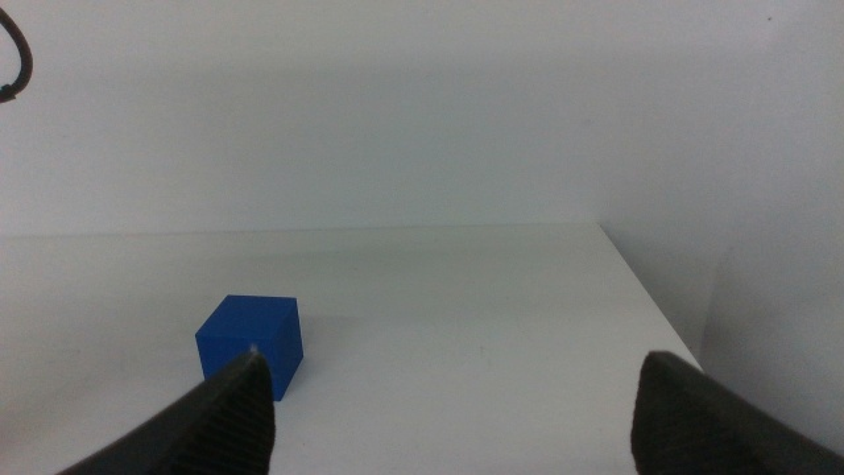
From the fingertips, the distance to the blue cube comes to 28.7 cm.
